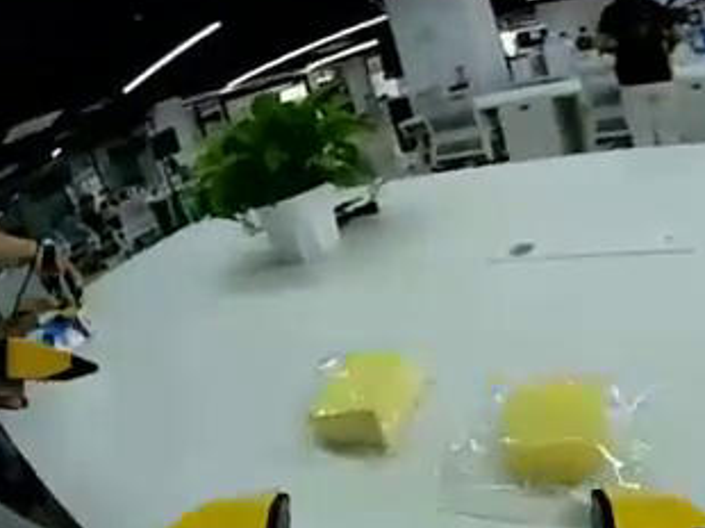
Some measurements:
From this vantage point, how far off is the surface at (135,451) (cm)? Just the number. 50
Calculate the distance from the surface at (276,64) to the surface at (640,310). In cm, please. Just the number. 614
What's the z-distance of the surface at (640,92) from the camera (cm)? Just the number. 234
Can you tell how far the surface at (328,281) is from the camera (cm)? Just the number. 81
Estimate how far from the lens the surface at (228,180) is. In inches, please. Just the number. 36
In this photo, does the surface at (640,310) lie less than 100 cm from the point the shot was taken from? yes
